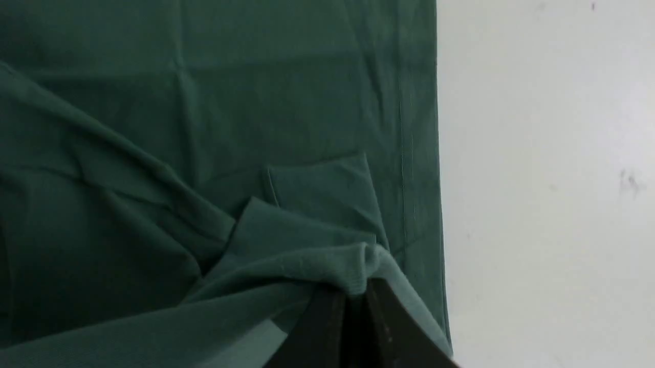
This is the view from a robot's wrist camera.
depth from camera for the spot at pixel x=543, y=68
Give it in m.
0.261 meters
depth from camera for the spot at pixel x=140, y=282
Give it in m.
0.298 meters
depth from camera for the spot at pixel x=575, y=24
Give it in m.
0.257 meters
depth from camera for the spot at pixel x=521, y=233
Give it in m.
0.270 meters
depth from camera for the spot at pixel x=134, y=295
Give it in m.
0.299 meters
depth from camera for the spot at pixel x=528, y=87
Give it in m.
0.263 meters
